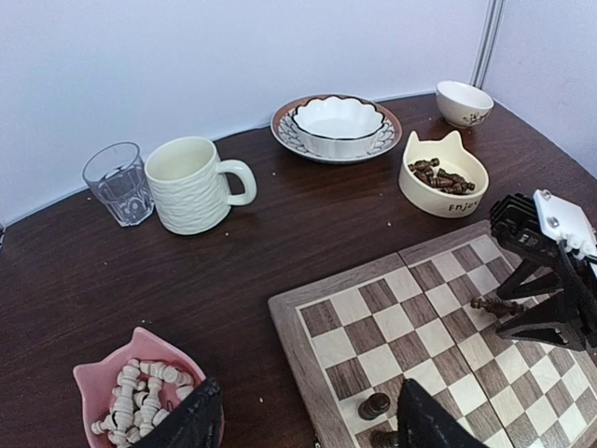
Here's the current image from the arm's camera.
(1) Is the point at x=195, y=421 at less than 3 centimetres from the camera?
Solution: Nope.
